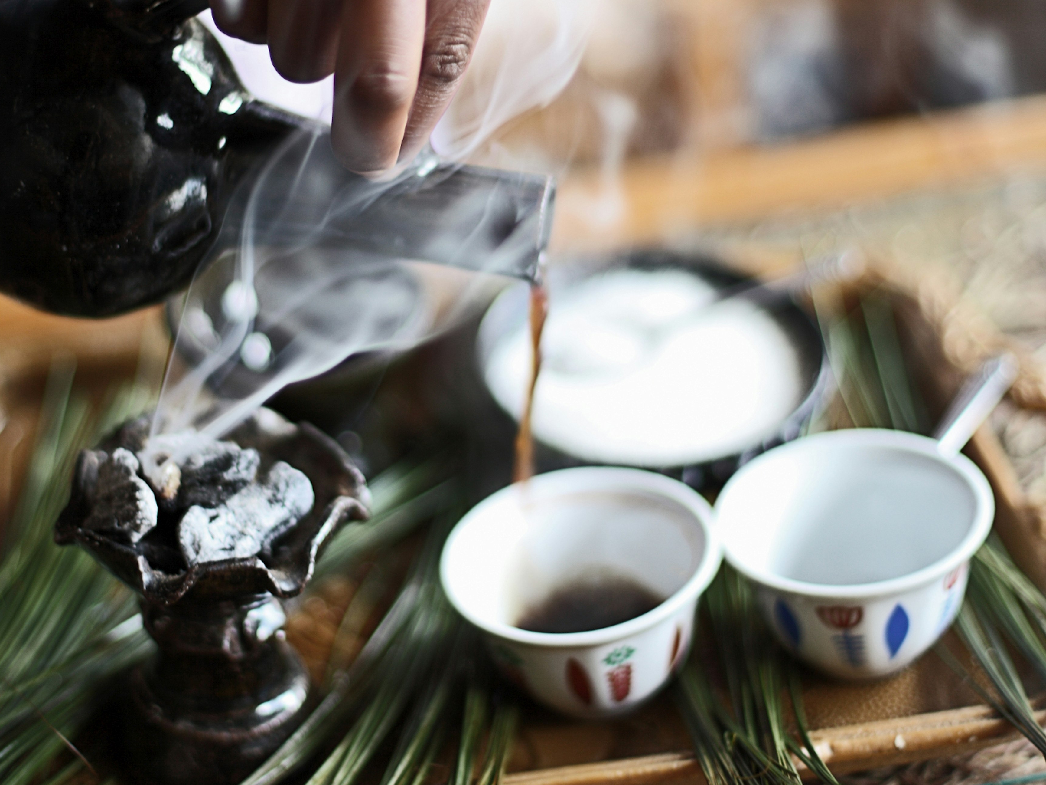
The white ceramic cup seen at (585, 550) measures 0.074 m across.
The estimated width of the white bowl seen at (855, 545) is 0.073 m.
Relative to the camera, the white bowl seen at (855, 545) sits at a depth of 0.544 m.
